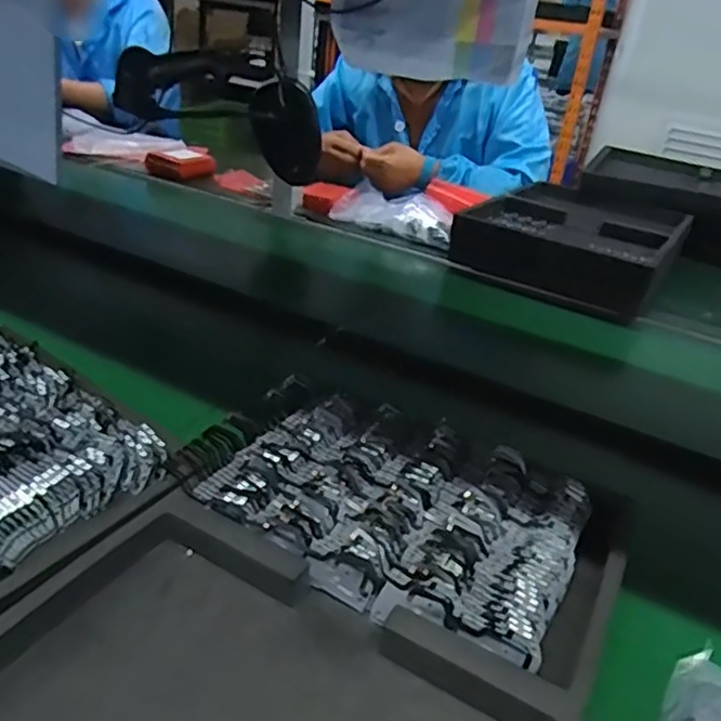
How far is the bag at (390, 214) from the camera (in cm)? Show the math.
Opposite edges: (333, 206), (449, 236)
Real span ≈ 20.6 cm
Span in the image = √((449 − 333)² + (236 − 206)²) = 120 px
Focal length ≈ 660 px
Depth = focal length × real span ÷ span in the image = 660 × 20.6 ÷ 120 = 113.3 cm
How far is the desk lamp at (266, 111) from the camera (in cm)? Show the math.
Opposite edges: (120, 55), (320, 144)
Real span ≈ 34.6 cm
Span in the image = √((320 − 120)² + (144 − 55)²) = 219 px
Depth = focal length × real span ÷ span in the image = 660 × 34.6 ÷ 219 = 104.3 cm
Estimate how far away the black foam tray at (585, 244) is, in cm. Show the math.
Opposite edges: (453, 223), (668, 271)
Real span ≈ 36.9 cm
Span in the image = √((668 − 453)² + (271 − 223)²) = 220 px
Depth = focal length × real span ÷ span in the image = 660 × 36.9 ÷ 220 = 110.7 cm
